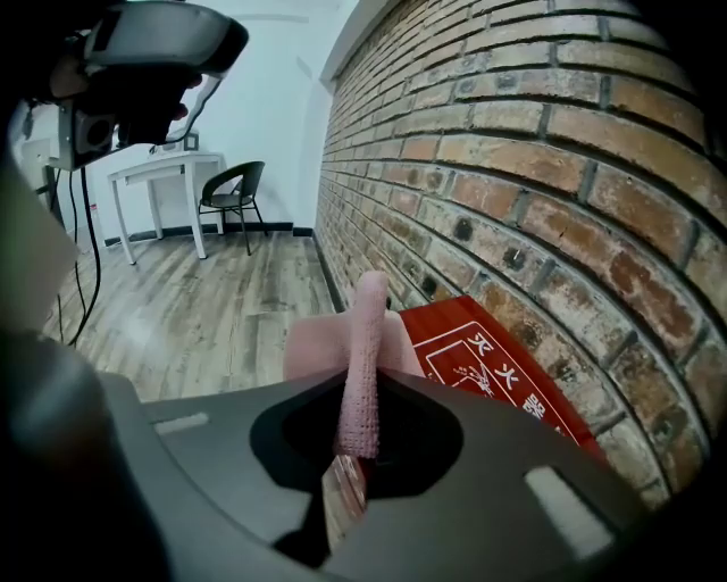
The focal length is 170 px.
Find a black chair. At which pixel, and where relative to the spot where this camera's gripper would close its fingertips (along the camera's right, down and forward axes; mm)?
(233, 188), offset (-1206, -966, 1154)

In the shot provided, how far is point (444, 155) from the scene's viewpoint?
0.783 feet

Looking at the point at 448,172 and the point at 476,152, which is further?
the point at 448,172

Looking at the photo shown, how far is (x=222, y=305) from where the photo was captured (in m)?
0.758

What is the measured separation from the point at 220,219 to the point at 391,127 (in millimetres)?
1739

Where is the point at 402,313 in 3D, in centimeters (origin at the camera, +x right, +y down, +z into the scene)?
(3.9, 2.8, 16.5)

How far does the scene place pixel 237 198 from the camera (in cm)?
110.9

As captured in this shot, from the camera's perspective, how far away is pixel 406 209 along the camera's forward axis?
352 millimetres

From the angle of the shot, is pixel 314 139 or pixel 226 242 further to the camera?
pixel 226 242

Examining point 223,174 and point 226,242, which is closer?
point 223,174

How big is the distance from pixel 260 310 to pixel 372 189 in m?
0.759

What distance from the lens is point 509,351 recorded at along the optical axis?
0.443 ft

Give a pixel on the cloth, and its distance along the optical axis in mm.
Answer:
(367, 329), 104 mm

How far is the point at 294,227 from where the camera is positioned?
1.590 meters

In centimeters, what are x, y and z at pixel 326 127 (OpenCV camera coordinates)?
(-30.3, -132.6, 112.9)

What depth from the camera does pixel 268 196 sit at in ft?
4.591

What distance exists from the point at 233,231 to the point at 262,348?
1.468 m

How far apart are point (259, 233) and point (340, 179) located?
1201mm

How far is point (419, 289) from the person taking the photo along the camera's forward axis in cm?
33.2
